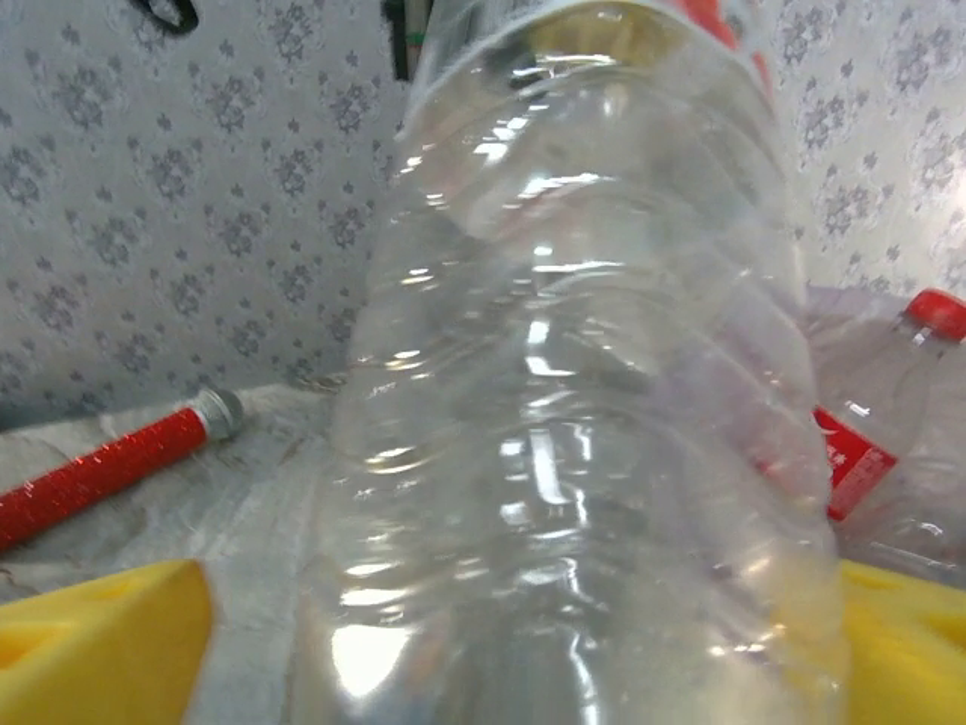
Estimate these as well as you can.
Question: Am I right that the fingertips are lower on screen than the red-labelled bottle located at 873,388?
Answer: Yes.

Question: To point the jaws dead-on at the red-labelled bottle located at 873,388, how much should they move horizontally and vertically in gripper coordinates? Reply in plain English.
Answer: The gripper should go 8.2 in to the right and 2.9 in down.

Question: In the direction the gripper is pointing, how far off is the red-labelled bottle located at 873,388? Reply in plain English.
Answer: Estimated 8.2 in.

